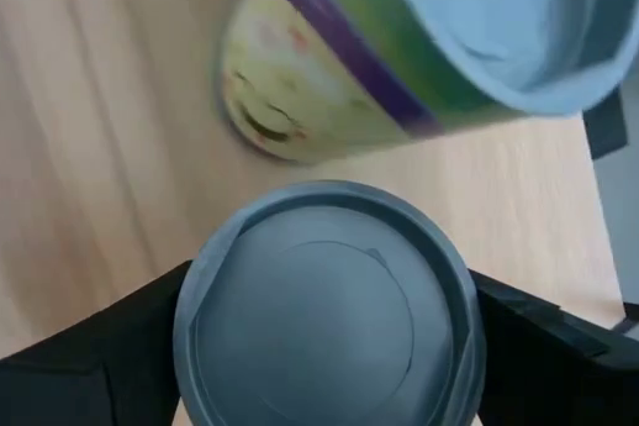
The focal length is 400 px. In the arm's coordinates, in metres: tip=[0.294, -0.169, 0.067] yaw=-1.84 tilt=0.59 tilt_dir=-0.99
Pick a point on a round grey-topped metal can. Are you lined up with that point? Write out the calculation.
Round grey-topped metal can: pixel (329, 337)
Spot straight below the gripper: (324, 273)
Offset right in the image ≈ -0.013 m
Offset up in the image ≈ -0.010 m
Image right, in the arm's axes = (cos(yaw), sin(yaw)) = (cos(-1.84), sin(-1.84)) = (-0.266, -0.964)
Image up, in the arm's axes = (-sin(yaw), cos(yaw)) = (0.964, -0.266)
Move = offset right · image right + offset up · image up = -0.013 · (-0.266, -0.964) + (-0.010) · (0.964, -0.266) = (-0.006, 0.015) m
Target = tip + move = (0.294, -0.169) + (-0.006, 0.015) = (0.288, -0.154) m
Distance to move = √((-0.006)² + 0.015²) = 0.016 m
Lined up (within 0.02 m)? 0.016 < 0.02, so yes
